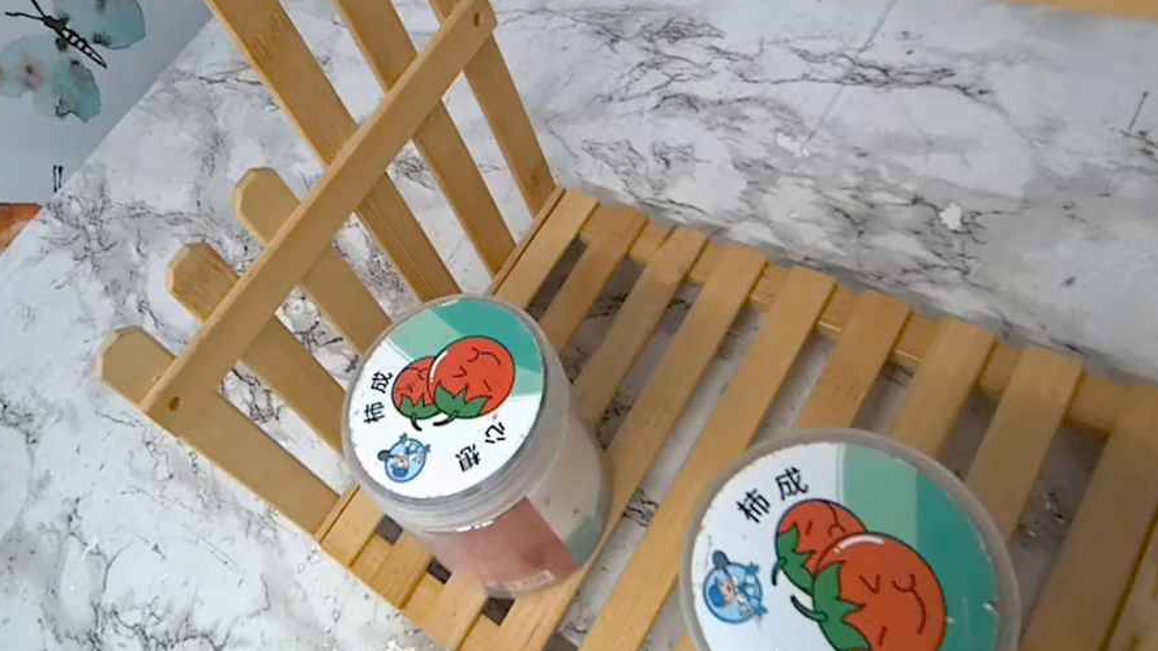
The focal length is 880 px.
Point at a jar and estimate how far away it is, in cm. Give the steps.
Pixel: (476, 458)
Endpoints: (406, 317), (541, 587)
Size in pixels = √((541 - 406)² + (587 - 317)²) = 302 px
Actual size ≈ 11.2 cm
Depth = focal length · actual size / size in pixels = 880 · 11.2 / 302 = 32.6 cm
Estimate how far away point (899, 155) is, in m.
0.423
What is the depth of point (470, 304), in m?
0.335
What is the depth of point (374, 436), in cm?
31.8
